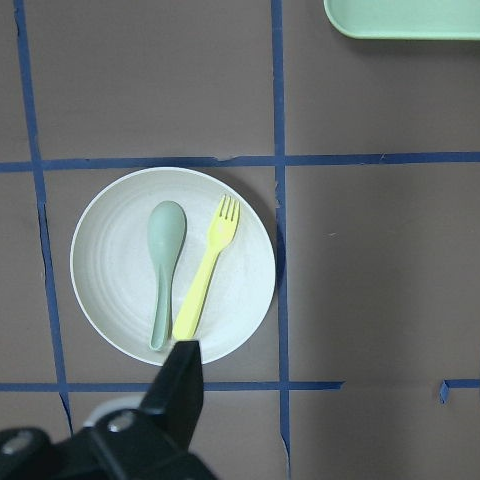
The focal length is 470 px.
Q1. Distance the end effector must still advance to come level with the plate near (111, 265)?
(A) 0.076 m (B) 0.601 m (C) 0.151 m (D) 0.302 m
A1. (D) 0.302 m

Q2. Which direction and how far sideways to align the fingertips with the fork near (224, 222)?
(A) right: 0.099 m (B) left: 0.099 m
A2. (B) left: 0.099 m

Q3. Is the plate near (111, 265) right of the gripper or left of it?
(A) left (B) right
A3. (A) left

Q4. The fork near (224, 222) — how far ahead of the fingertips along the approach axis?
(A) 0.300 m (B) 0.141 m
A4. (A) 0.300 m

